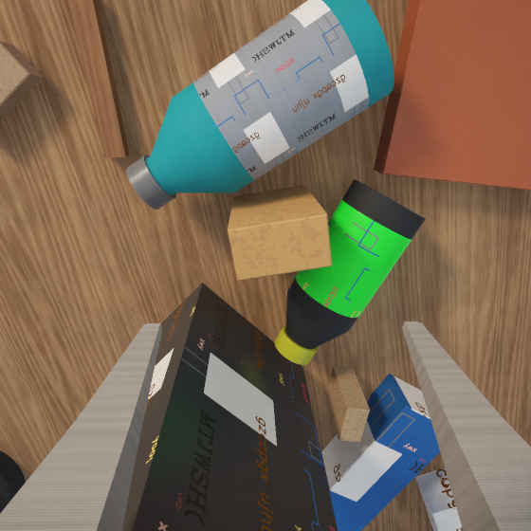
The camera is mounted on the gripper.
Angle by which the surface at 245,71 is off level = 37 degrees
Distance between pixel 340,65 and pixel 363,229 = 9.1 centimeters
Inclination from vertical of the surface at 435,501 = 0 degrees
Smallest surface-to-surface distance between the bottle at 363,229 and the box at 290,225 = 0.6 centimeters
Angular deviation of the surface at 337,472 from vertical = 1 degree
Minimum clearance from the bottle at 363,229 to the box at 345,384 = 3.6 centimeters
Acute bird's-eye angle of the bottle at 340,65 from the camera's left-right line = 32 degrees
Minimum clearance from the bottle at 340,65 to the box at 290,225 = 0.8 centimeters
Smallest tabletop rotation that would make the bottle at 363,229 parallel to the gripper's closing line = 62 degrees
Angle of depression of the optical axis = 68 degrees
